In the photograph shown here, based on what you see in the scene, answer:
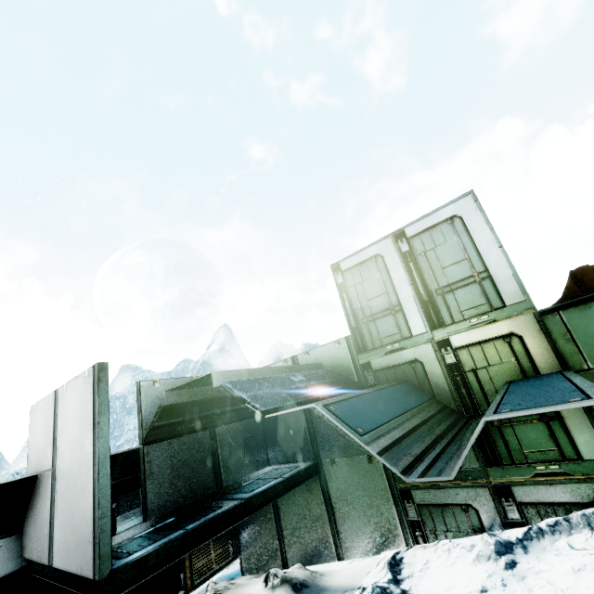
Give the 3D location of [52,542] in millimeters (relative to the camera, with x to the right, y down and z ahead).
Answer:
(-3850, 3865, 4676)

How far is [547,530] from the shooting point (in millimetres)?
4484

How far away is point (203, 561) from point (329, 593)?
13.7ft

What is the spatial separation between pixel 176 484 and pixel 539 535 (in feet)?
21.4

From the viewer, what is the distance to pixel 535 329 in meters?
5.21

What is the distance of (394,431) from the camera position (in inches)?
154

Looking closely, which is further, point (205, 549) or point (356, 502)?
point (205, 549)

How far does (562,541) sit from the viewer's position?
167 inches

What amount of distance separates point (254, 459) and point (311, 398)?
162 inches

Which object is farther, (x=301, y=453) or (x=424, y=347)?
(x=301, y=453)

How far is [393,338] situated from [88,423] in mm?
5850

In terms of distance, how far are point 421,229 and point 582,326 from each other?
3.26 metres

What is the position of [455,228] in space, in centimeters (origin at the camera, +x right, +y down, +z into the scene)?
(333, -143, 625)

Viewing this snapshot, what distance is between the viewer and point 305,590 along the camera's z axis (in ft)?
18.5

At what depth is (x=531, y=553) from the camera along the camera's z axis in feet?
13.8

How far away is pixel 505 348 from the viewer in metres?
5.46

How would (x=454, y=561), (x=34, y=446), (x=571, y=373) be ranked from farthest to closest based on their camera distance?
(x=34, y=446) > (x=454, y=561) > (x=571, y=373)

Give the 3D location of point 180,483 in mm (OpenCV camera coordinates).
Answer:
(-2526, 4036, 6441)

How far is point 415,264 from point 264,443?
252 inches

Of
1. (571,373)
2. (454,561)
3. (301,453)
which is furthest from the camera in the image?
(301,453)

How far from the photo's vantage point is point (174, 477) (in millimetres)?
6398

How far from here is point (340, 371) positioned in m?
7.43

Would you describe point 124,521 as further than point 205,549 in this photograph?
No
